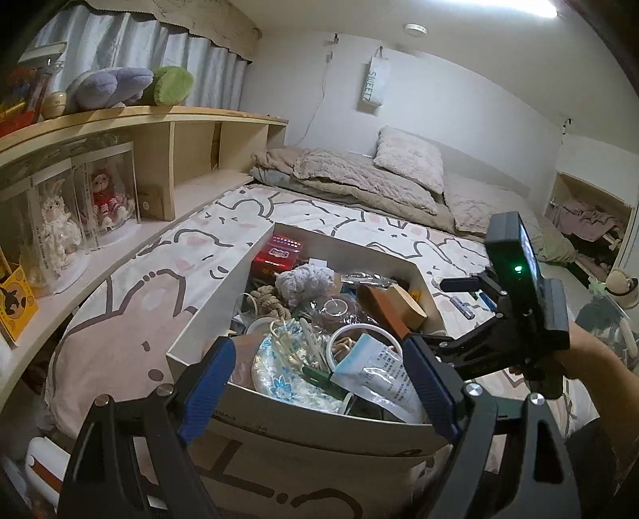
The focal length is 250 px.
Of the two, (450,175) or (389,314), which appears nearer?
(389,314)

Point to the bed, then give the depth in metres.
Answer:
(200,256), 0.457 metres

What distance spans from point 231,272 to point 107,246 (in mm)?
384

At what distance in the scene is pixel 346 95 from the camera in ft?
3.714

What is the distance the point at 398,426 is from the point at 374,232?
2.387ft

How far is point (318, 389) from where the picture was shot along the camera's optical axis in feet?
0.686

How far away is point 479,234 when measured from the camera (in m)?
1.003

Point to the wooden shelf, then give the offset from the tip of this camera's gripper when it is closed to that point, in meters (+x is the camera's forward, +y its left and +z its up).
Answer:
[168, 120], offset (0.248, 0.319, 0.366)

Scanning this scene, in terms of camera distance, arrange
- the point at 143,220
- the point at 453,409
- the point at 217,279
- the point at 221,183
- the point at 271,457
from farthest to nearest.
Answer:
1. the point at 221,183
2. the point at 143,220
3. the point at 217,279
4. the point at 271,457
5. the point at 453,409

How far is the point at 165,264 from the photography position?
401 mm

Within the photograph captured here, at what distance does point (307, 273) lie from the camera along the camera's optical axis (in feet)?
1.020

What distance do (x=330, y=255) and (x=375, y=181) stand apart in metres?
0.733

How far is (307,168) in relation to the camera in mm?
980

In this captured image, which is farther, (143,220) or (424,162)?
(424,162)

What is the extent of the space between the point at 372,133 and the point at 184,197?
1093mm

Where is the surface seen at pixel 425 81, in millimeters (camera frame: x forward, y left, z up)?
(993, -633, 1122)

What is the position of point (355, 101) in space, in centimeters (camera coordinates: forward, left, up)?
(114.4, -22.2, 99.5)

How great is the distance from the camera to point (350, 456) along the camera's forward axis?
0.605 feet

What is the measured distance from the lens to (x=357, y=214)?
0.903m
